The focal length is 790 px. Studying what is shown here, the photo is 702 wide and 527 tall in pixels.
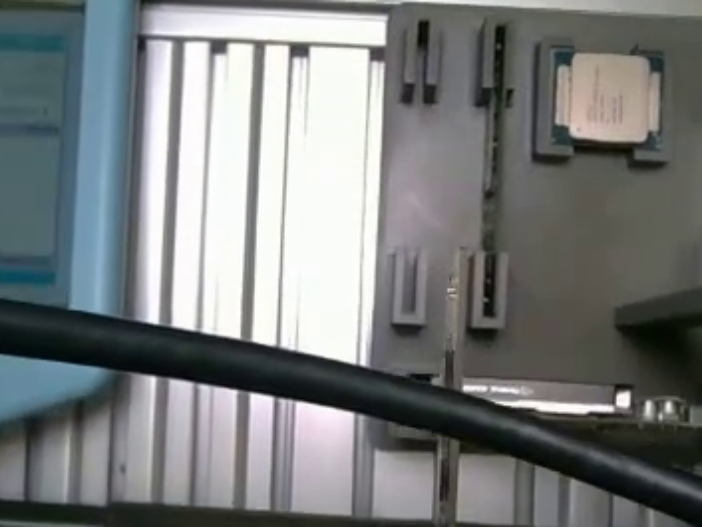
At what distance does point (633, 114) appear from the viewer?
1.225 ft

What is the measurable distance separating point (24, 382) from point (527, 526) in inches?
9.43

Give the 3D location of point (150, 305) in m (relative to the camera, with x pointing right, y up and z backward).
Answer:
(-0.097, -0.021, -0.384)

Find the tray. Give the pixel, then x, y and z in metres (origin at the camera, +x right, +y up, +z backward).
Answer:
[432,185], at (0.040, 0.037, -0.384)

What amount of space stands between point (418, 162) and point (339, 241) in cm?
5.4

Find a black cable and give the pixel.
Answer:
(144, 354)

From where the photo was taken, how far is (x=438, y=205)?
382 mm

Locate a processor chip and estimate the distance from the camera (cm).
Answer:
[601,96], 37.5 cm

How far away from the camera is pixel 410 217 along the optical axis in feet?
1.25

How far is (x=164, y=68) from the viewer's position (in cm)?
40.3

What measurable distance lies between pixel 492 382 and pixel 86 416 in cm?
19.9

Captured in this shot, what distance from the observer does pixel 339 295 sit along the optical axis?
385 millimetres

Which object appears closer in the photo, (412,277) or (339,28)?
(412,277)

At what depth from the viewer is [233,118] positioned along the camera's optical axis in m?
0.40

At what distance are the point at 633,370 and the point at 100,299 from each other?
24.9 centimetres

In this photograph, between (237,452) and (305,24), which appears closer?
(237,452)

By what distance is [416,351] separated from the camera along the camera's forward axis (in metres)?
0.37

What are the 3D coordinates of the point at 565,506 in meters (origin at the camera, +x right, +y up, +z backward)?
(0.105, -0.118, -0.367)

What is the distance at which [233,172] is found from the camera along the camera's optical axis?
396mm

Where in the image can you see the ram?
(444,460)

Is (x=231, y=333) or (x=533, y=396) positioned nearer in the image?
(x=533, y=396)
